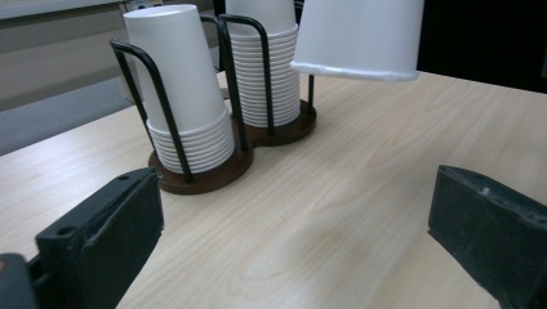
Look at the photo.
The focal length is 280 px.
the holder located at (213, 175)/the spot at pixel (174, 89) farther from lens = holder located at (213, 175)
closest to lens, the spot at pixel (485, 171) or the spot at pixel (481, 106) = spot at pixel (485, 171)
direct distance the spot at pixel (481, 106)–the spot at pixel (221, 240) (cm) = 35.0
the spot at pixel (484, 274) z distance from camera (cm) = 6.7
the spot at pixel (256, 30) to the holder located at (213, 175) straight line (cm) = 13.9
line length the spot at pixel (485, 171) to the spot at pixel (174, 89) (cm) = 27.8
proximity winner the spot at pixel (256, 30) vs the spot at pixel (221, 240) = spot at pixel (221, 240)
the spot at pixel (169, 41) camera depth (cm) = 20.1
